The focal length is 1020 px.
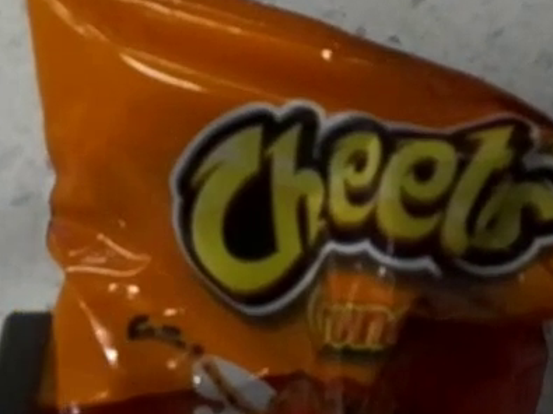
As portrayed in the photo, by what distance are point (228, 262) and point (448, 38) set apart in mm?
68

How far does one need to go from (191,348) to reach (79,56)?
0.05 m

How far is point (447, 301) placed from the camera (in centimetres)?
16.0

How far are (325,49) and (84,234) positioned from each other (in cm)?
5.4

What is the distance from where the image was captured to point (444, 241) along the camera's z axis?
156mm

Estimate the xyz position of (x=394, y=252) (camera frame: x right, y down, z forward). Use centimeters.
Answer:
(1.7, 0.7, 15.5)

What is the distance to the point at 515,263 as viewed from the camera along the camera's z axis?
16.0 cm

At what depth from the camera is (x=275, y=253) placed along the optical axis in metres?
0.16

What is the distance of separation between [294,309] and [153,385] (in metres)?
0.03

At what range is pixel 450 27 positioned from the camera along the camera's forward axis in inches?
7.91

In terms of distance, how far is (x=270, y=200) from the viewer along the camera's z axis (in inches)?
6.27

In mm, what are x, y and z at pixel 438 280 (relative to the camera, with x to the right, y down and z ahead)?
(24, 11, 158)

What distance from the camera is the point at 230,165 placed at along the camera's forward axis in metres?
0.16

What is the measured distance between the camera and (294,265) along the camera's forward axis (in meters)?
0.16

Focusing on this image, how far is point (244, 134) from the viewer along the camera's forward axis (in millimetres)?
157

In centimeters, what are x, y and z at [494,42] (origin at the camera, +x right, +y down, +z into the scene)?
(4.1, -3.1, 20.3)
